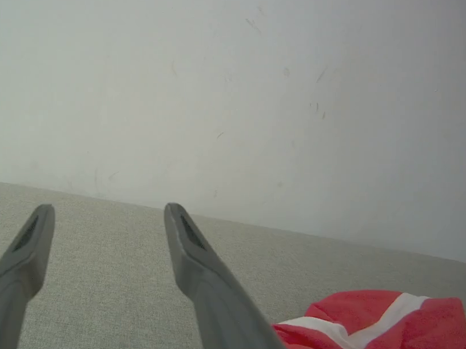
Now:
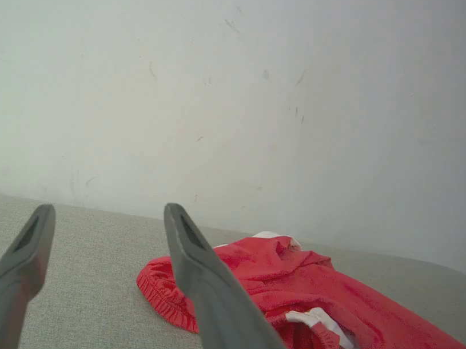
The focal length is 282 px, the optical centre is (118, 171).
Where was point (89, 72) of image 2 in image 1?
[113, 71]
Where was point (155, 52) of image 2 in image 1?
[176, 52]
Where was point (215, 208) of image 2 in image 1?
[234, 203]
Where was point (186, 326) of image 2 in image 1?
hidden
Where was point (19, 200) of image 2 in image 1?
[45, 192]
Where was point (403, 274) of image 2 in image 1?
[424, 270]
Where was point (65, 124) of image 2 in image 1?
[90, 121]
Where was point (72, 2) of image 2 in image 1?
[98, 6]
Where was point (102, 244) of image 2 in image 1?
[125, 231]
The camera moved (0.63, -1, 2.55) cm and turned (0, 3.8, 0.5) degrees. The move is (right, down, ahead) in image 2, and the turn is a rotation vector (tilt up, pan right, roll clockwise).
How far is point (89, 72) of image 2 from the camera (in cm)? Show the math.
Match in image 1: (113, 71)
Lens distortion: small
With the camera's turn undone = (113, 71) rotated by (0, -3.8, -0.5) degrees = (93, 71)
Parallax in x = 93 - 89 = 4 px, too small to triangulate
Depth by eye ≈ 49.4 cm
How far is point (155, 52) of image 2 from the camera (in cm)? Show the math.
Match in image 1: (176, 52)
Lens distortion: small
With the camera's turn undone = (176, 52) rotated by (0, -3.8, -0.5) degrees = (156, 53)
Parallax in x = 156 - 155 = 1 px, too small to triangulate
Depth by eye ≈ 47.7 cm
